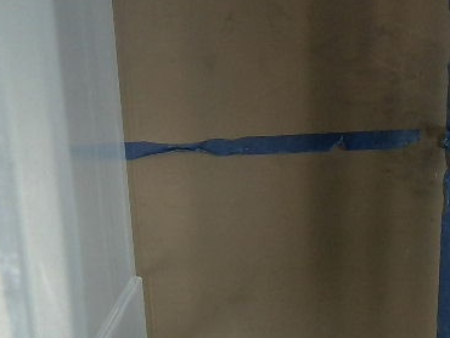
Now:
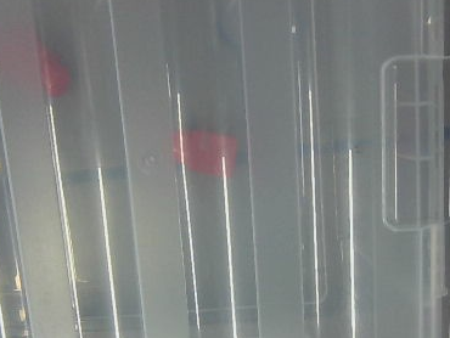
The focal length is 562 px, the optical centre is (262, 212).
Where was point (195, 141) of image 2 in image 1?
out of view
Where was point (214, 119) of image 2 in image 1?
out of view
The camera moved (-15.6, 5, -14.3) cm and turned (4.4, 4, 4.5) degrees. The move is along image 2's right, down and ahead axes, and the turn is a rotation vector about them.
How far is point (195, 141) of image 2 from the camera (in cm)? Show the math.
Same point in image 1: out of view, so can't triangulate
Estimated depth ≈ 36.0 cm
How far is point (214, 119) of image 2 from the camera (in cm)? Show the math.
Same point in image 1: out of view, so can't triangulate
Estimated depth ≈ 35.9 cm
